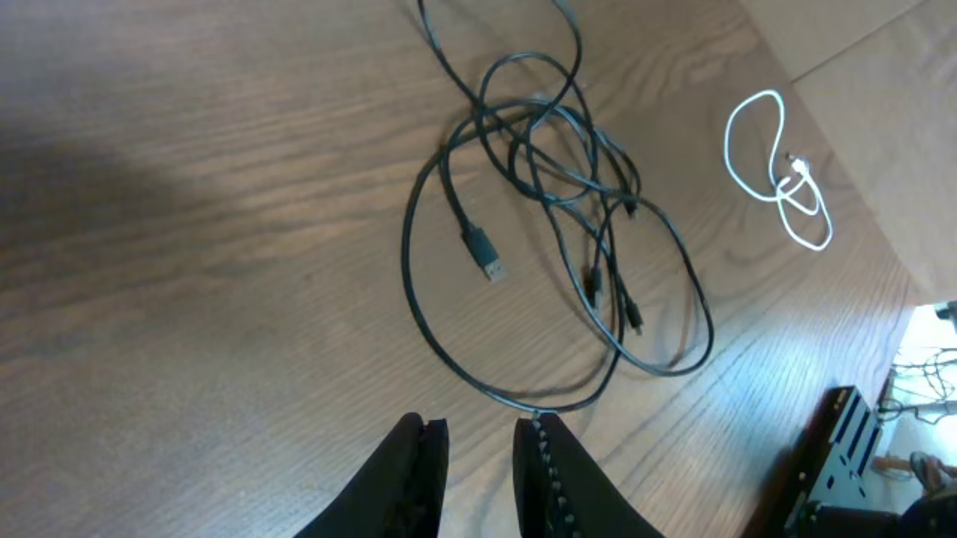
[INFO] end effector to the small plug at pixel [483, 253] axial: 25.6 cm
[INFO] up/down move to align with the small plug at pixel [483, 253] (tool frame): 7.5 cm down
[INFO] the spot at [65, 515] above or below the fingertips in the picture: below
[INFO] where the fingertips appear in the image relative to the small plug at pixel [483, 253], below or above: below
